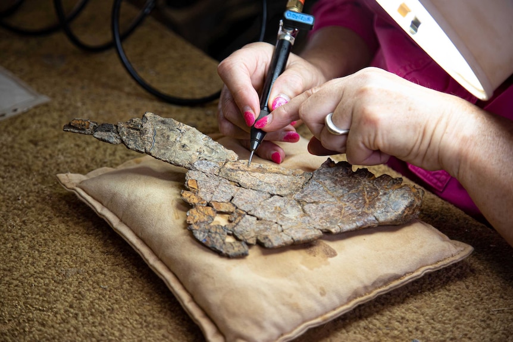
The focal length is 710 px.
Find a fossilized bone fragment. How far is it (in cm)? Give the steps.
Position in the image: (260, 190)
Edges: (64, 128), (415, 217)
Size in pixels = sqrt((415 - 64)**2 + (217 - 128)**2) = 362 px
Physical size ~ 30.0 cm
Distance = focal length * physical size / size in pixels = 710 * 30.0 / 362 = 58.8 cm
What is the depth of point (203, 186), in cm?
58.6
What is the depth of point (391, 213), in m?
0.576
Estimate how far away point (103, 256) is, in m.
0.589
